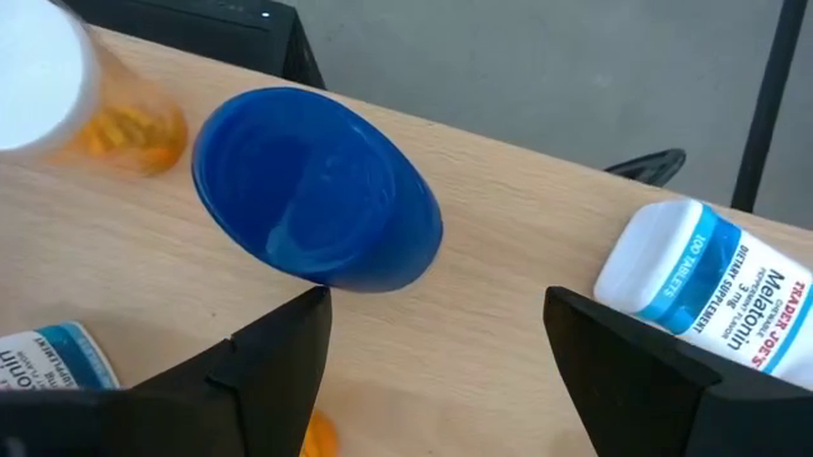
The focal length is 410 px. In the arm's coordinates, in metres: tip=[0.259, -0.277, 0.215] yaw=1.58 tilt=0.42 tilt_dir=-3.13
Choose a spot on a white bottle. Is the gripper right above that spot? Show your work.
White bottle: at (692, 277)
Spot straight below the gripper: (427, 283)
Error right in the image ≈ 0.091 m
Error up in the image ≈ 0.004 m
Image right, in the arm's axes = (cos(yaw), sin(yaw)) = (cos(1.58), sin(1.58)) = (-0.009, 1.000)
Image up, in the arm's axes = (-sin(yaw), cos(yaw)) = (-1.000, -0.009)
Move = error right × image right + error up × image up = 0.091 × (-0.009, 1.000) + 0.004 × (-1.000, -0.009) = (-0.005, 0.091) m
Goal = tip + move = (0.259, -0.277) + (-0.005, 0.091) = (0.254, -0.186) m
Distance to move = √((-0.005)² + 0.091²) = 0.091 m
Lined up (within 0.02 m)? 0.091 ≥ 0.02, so no
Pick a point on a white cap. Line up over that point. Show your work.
White cap: at (48, 69)
Spot straight below the gripper: (427, 283)
Error right in the image ≈ -0.109 m
Error up in the image ≈ 0.064 m
Image right, in the arm's axes = (cos(yaw), sin(yaw)) = (cos(1.58), sin(1.58)) = (-0.009, 1.000)
Image up, in the arm's axes = (-sin(yaw), cos(yaw)) = (-1.000, -0.009)
Move = error right × image right + error up × image up = -0.109 × (-0.009, 1.000) + 0.064 × (-1.000, -0.009) = (-0.063, -0.110) m
Goal = tip + move = (0.259, -0.277) + (-0.063, -0.110) = (0.196, -0.387) m
Distance to move = √((-0.063)² + (-0.110)²) = 0.127 m
Lined up before moving (within 0.02 m)? 0.127 ≥ 0.02, so no
